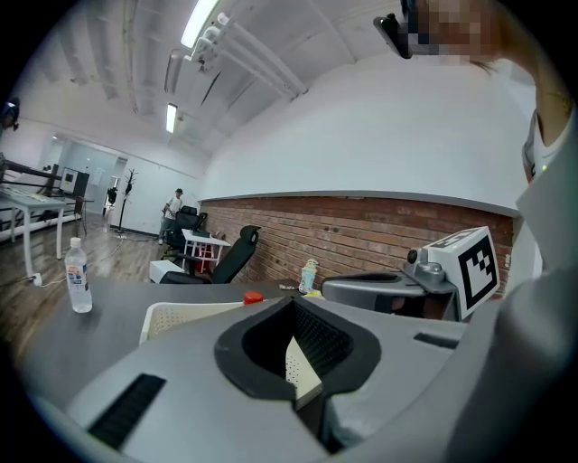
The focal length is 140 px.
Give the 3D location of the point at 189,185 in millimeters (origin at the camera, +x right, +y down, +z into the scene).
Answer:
(-3290, -1428, 3794)

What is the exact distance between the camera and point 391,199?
2.246ft

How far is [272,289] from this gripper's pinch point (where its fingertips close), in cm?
73.0

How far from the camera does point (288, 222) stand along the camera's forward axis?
1205 mm

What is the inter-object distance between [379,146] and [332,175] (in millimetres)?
340

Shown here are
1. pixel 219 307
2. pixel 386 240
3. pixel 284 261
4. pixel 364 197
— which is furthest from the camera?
pixel 284 261

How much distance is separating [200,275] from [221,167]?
225.2 centimetres

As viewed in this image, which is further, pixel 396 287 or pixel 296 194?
pixel 296 194

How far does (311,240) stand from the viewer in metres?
1.015

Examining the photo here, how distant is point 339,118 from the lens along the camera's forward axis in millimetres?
872

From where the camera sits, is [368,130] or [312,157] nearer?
[368,130]

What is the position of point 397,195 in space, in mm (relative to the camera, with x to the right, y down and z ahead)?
(570, -176, 599)

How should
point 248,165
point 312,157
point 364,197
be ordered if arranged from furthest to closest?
1. point 248,165
2. point 312,157
3. point 364,197

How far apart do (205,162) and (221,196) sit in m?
3.069

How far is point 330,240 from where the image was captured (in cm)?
90.7

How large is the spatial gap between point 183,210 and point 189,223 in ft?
1.053

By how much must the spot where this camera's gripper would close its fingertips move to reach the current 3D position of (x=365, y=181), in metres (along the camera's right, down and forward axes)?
(0.414, -0.321, 0.573)

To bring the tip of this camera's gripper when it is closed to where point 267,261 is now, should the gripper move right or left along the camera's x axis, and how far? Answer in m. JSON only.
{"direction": "left", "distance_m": 0.217}

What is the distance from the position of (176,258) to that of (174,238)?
38.6cm

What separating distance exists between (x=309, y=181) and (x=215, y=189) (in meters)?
2.391

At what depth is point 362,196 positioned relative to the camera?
0.780 m

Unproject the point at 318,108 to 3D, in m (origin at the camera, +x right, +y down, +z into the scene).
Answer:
(0.279, -1.171, 1.050)

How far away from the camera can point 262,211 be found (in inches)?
59.33

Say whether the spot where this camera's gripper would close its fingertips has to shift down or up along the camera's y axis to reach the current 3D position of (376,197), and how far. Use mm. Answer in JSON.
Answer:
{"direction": "up", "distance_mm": 248}

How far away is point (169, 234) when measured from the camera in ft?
7.155

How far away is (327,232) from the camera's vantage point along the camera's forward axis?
937 mm

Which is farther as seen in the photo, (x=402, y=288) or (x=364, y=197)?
(x=364, y=197)
